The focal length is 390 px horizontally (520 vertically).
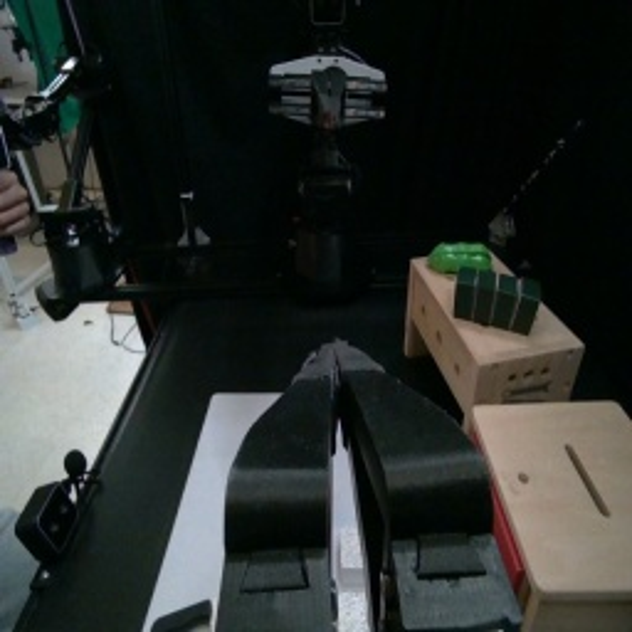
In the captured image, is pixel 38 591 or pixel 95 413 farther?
pixel 95 413

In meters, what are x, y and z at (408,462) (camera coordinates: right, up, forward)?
(0.018, -0.022, 0.076)

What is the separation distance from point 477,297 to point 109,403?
1.563m

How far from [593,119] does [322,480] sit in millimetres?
727

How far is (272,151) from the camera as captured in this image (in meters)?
0.760

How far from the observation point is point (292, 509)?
71 mm

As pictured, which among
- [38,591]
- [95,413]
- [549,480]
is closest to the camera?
[549,480]

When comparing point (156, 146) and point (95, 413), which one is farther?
point (95, 413)

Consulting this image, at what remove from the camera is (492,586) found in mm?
67

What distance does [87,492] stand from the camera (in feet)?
1.459

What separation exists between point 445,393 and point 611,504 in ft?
0.893

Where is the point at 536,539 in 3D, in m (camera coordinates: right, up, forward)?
(0.151, -0.116, 0.264)

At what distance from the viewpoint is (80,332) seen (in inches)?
77.04

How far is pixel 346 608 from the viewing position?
353 millimetres

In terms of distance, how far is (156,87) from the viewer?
2.317ft

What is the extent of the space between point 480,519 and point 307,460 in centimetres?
3.4

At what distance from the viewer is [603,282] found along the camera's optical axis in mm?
598

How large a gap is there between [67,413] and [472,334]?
1.639 meters

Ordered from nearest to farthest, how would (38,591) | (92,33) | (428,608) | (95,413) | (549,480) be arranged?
(428,608) → (549,480) → (38,591) → (92,33) → (95,413)

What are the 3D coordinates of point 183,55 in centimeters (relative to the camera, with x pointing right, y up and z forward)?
(-24.2, 35.0, 69.4)

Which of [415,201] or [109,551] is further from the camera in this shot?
[415,201]

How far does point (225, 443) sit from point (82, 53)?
543mm

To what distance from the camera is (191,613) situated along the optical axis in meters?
0.346
